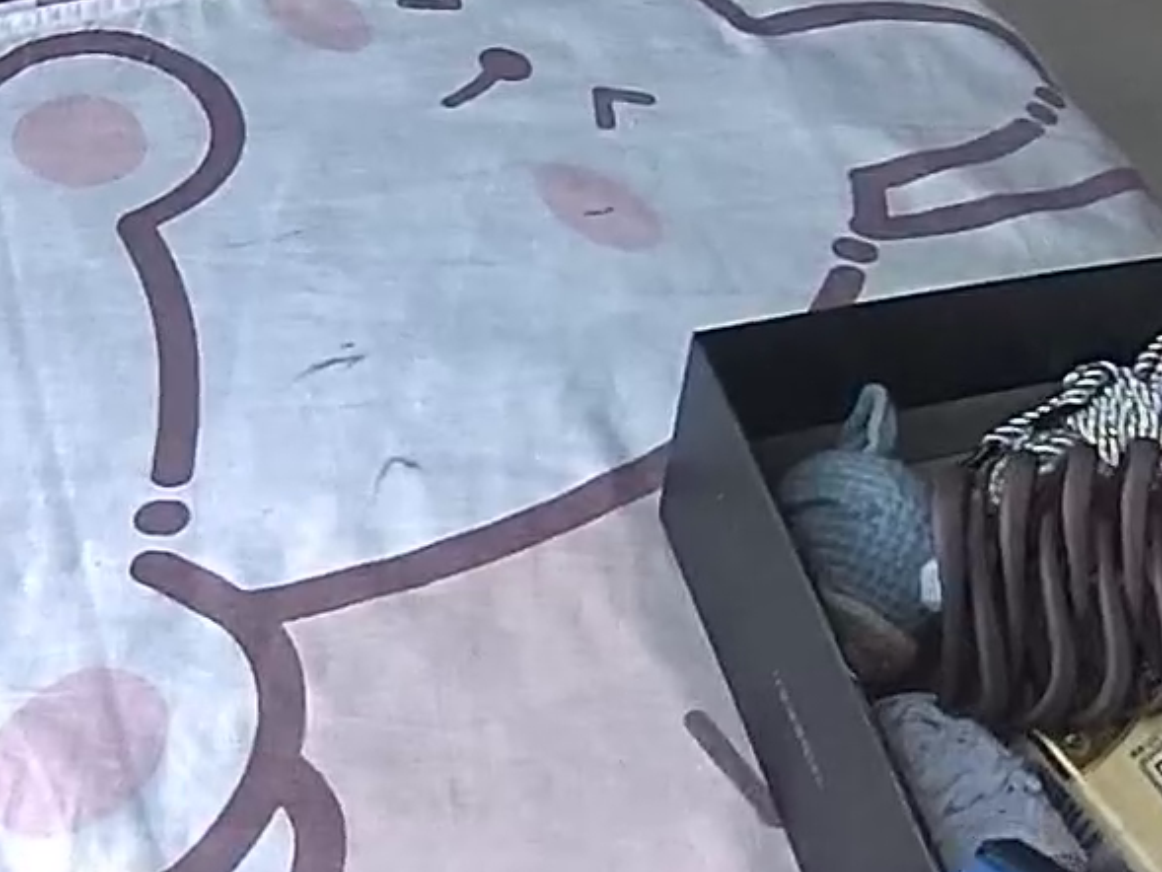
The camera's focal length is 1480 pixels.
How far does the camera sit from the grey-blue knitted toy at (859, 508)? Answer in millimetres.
Roughly 328 mm from the viewpoint.
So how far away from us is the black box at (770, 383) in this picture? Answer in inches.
It's about 14.0 in away.
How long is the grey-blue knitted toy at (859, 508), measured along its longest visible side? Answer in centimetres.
Around 5.3 cm, longest side.
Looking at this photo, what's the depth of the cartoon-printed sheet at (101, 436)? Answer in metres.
0.404 m from the camera.
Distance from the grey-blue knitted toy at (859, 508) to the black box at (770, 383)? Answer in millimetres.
That's roughly 44 mm.
